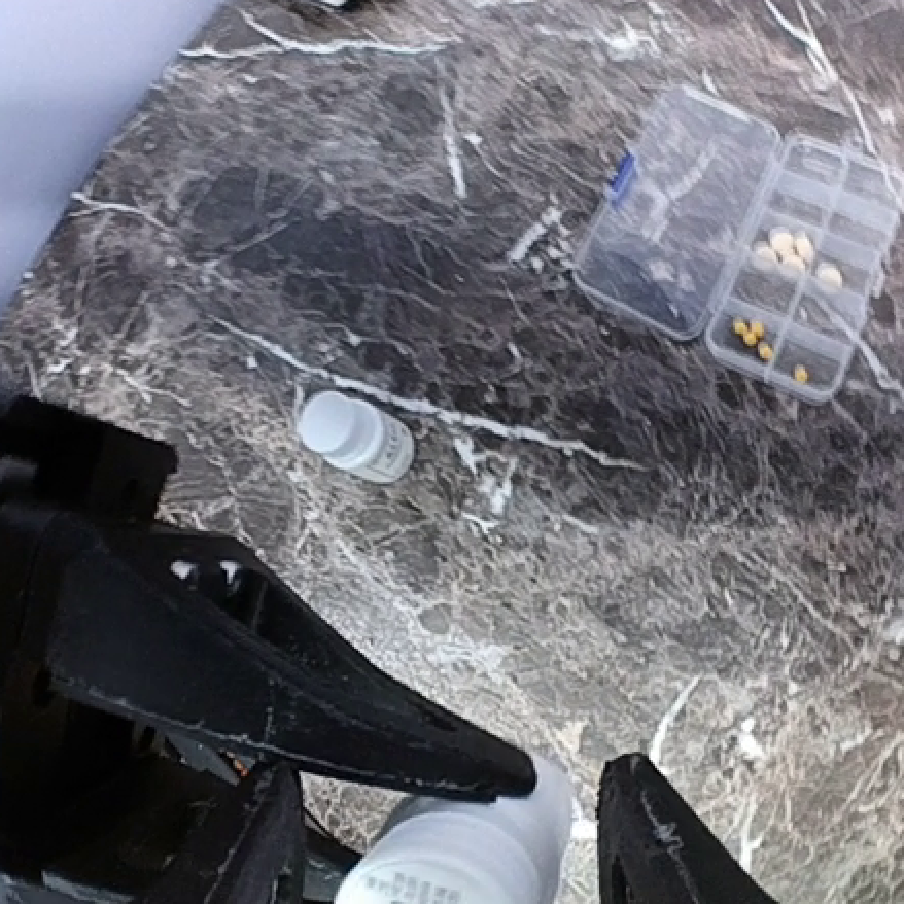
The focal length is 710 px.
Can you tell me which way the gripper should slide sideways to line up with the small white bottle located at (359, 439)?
Left
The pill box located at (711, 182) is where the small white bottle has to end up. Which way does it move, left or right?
Right
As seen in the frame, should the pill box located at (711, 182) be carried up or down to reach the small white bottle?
Down
